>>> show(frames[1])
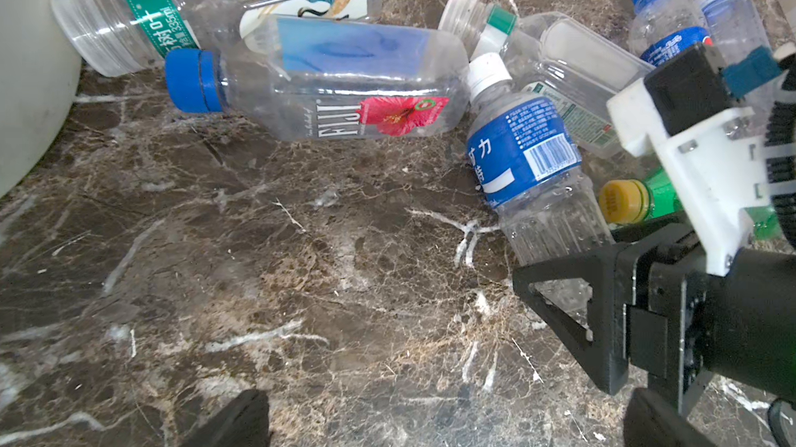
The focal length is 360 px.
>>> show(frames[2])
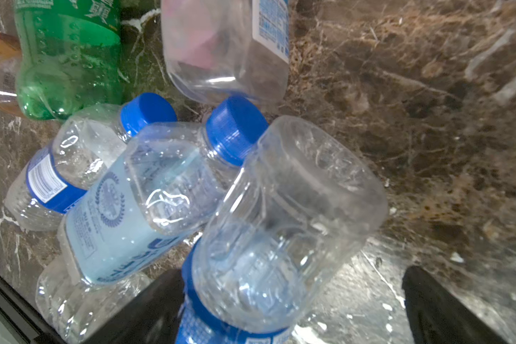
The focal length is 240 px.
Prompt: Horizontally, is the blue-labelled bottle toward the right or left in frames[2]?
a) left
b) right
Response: a)

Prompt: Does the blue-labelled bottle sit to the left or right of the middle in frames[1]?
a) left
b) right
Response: b)

